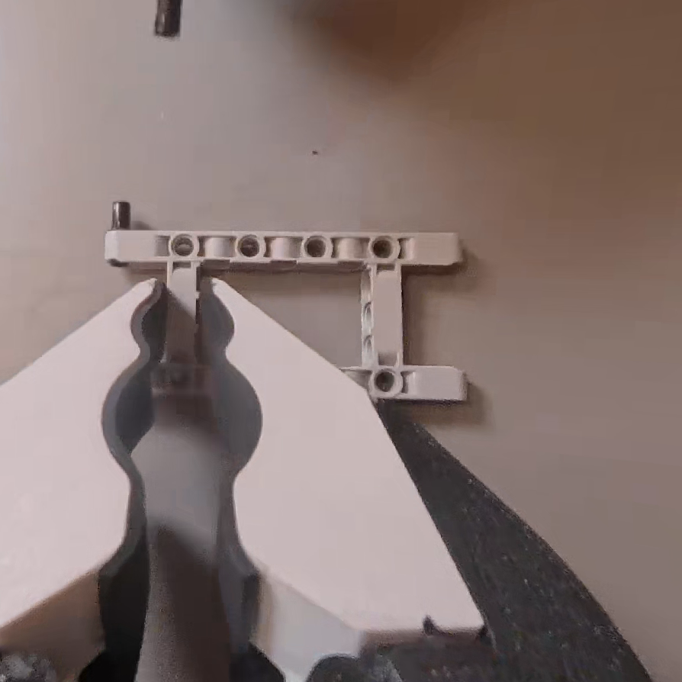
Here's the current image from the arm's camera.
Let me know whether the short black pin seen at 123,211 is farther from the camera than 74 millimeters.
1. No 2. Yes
2
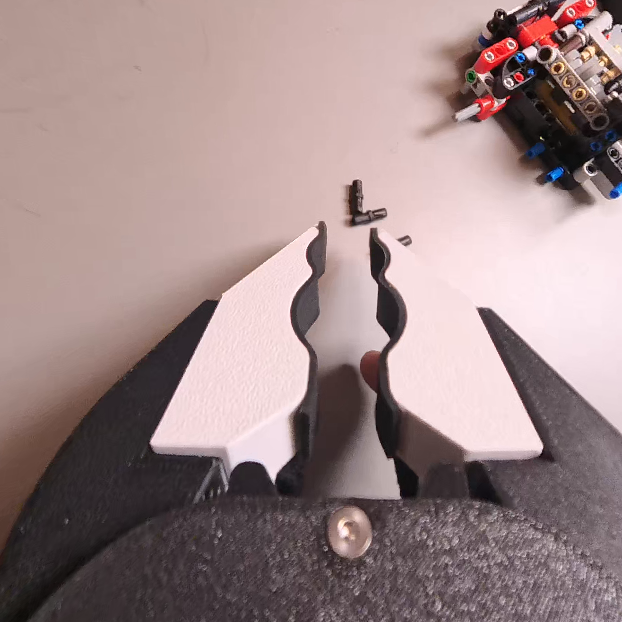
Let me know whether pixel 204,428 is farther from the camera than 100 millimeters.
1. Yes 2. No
2
